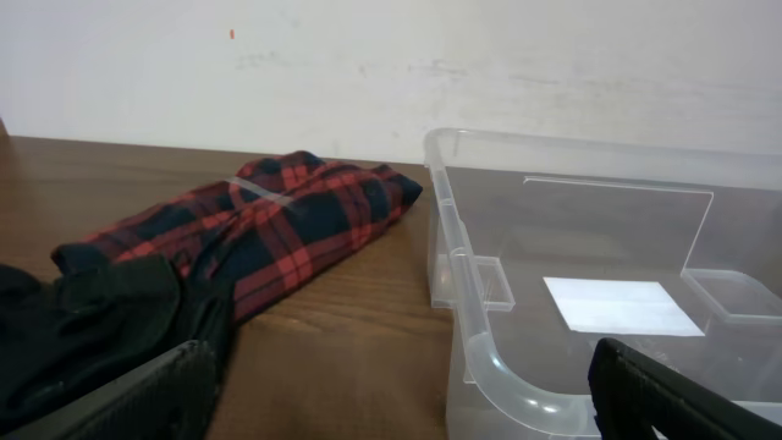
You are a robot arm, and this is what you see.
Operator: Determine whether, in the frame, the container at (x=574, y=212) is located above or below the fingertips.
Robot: above
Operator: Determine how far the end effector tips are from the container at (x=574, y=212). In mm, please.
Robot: 347 mm
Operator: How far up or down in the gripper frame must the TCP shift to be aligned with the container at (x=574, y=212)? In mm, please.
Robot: 92 mm down
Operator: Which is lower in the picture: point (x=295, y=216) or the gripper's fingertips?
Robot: the gripper's fingertips
